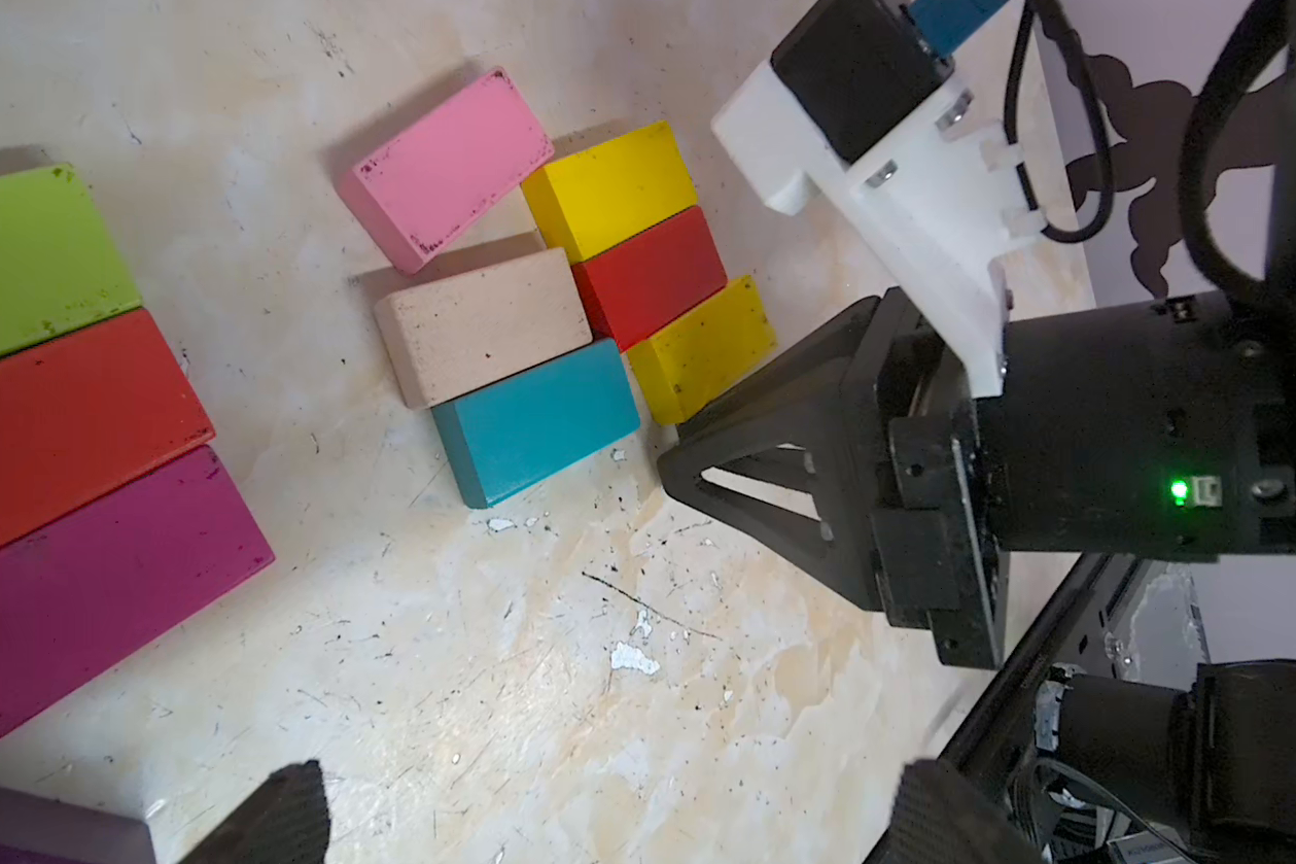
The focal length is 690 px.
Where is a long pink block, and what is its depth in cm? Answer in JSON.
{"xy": [35, 617], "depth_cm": 12.9}
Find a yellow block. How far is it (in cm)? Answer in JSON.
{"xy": [605, 193], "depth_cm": 22.4}
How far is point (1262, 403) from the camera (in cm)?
14.2
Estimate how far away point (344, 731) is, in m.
0.17
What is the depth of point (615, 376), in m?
0.22
